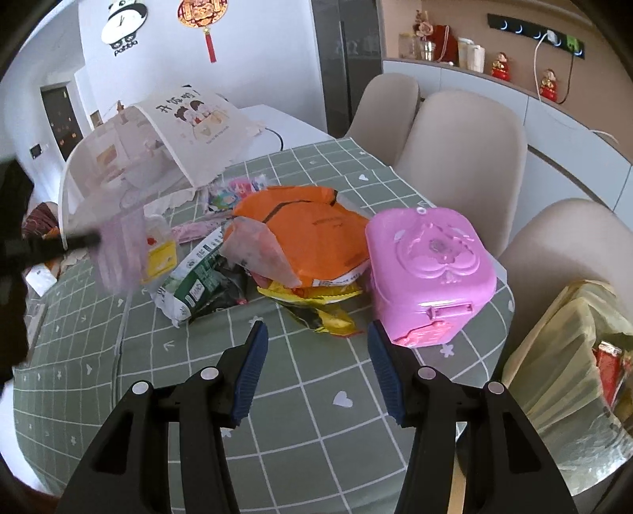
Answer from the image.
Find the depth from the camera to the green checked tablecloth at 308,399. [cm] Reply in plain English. Close to 17.1 cm.
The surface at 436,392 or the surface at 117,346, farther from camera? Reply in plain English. The surface at 117,346 is the more distant one.
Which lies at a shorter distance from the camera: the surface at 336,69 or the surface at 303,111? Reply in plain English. It looks like the surface at 336,69 is nearer.
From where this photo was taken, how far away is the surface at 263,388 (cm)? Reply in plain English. About 17.9 cm.
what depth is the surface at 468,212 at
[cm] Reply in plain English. Around 70.4 cm.
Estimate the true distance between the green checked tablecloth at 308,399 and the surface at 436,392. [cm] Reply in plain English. Best guess: 13.3 cm.
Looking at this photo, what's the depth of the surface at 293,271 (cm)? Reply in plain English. It's about 15.8 cm away.
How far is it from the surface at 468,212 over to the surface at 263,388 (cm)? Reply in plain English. ~81.5 cm
